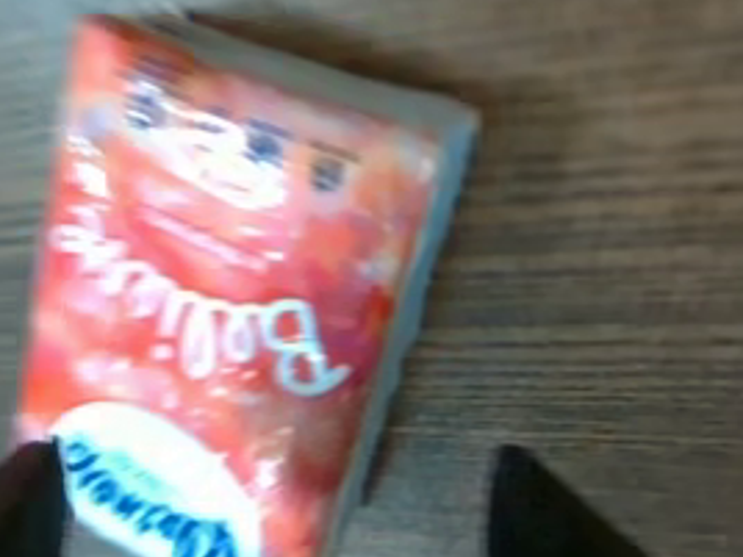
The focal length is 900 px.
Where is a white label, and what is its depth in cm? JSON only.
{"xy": [156, 494], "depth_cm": 12.3}
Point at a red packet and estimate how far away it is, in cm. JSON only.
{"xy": [256, 170], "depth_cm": 10.8}
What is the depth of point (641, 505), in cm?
12.8
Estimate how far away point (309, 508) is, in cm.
11.7
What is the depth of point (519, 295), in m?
0.13
